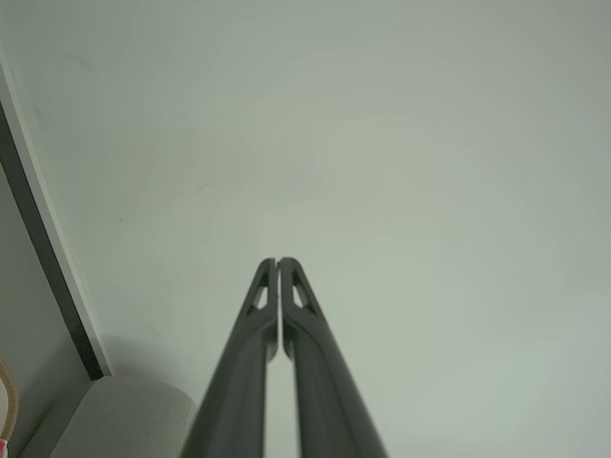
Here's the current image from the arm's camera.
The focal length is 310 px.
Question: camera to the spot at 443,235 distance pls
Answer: I'd estimate 0.661 meters.

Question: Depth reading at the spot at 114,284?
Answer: Close to 0.658 meters.

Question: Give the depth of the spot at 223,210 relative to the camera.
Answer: Close to 0.601 meters.

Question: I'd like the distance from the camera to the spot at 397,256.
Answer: Estimated at 0.675 meters.

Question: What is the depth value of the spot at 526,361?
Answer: About 0.821 meters.

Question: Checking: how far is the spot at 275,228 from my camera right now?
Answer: 0.625 meters or so.

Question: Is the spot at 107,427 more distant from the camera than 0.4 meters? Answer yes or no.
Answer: Yes

